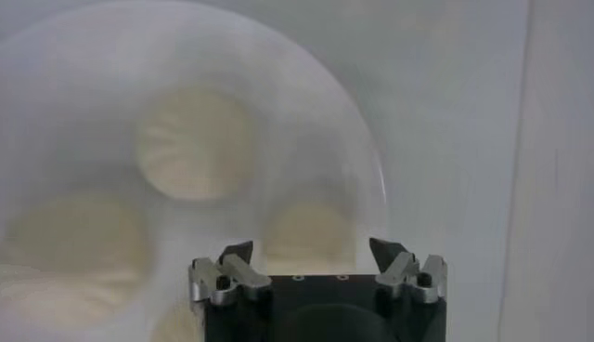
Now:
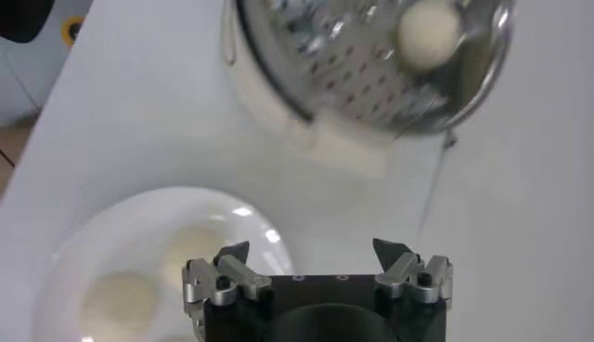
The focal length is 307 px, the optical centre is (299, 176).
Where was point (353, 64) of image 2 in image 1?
out of view
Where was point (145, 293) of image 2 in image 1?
[126, 223]
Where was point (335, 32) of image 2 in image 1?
out of view
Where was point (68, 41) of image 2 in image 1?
out of view
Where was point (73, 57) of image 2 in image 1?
out of view
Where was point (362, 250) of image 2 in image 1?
[458, 107]
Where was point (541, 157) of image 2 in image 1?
out of view
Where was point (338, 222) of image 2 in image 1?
[416, 65]
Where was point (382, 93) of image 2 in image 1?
out of view
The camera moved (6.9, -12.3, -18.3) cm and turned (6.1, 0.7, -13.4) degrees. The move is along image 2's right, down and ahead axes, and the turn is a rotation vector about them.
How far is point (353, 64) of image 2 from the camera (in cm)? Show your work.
Match in image 1: out of view, so can't triangulate
Estimated depth ≈ 33.8 cm
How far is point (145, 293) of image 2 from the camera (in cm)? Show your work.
Match in image 1: (126, 223)
Lens distortion: small
Corrected for the turn = (126, 223) rotated by (-6.1, -0.7, 13.4) degrees = (108, 214)
Disparity in y = 214 - 293 = -79 px
Pixels from centre = 214 - 176 = 38 px
Depth = (focal length × move down - pixels from centre × move ahead) / disparity = (307 × (-12.3) - 38 × (-18.3)) / (-79) = (-3776.1 - (-695.4)) / (-79) = -3080.7 / (-79) = 39.0 cm
